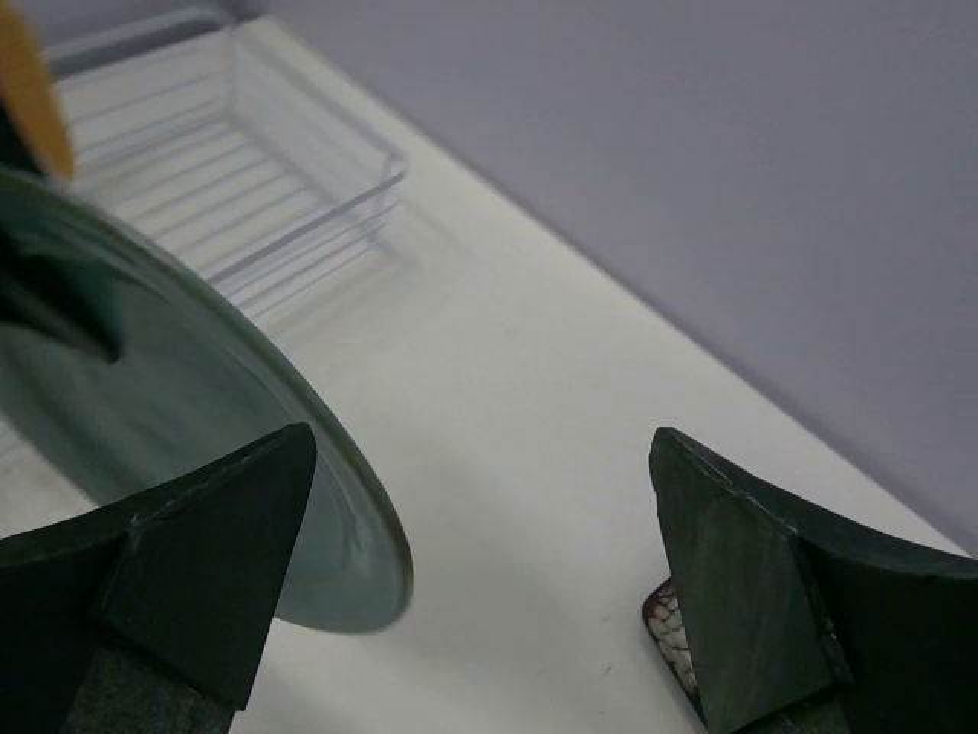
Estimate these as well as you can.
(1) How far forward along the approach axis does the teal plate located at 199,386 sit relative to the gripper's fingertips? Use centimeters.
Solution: About 4.6 cm, forward only.
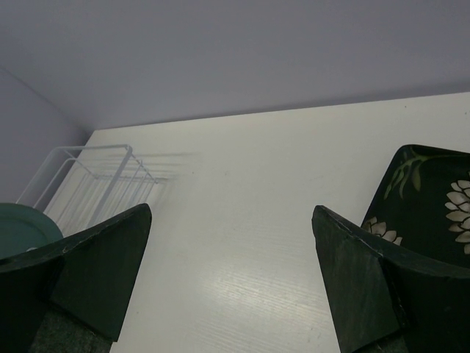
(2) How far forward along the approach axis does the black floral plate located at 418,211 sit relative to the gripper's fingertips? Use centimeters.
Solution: About 10.8 cm, forward only.
